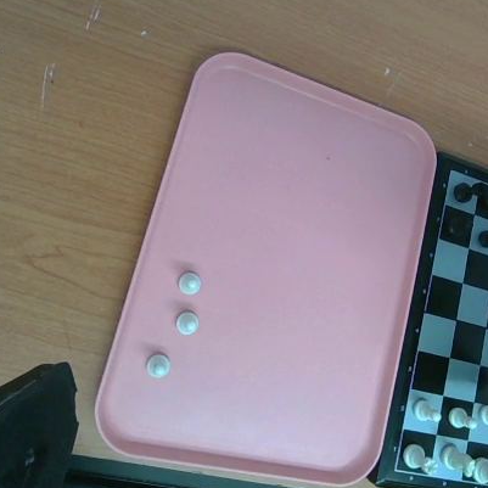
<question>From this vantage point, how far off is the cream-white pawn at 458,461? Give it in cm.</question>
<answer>~37.5 cm</answer>
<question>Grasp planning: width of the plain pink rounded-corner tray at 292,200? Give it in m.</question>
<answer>~0.219 m</answer>
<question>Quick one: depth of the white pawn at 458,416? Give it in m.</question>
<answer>~0.391 m</answer>
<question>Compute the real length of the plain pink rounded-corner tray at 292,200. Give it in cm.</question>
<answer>~30.8 cm</answer>
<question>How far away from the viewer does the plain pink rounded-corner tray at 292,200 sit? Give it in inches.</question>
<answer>~15.2 in</answer>
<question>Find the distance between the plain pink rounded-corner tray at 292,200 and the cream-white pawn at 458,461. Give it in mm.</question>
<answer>~247 mm</answer>
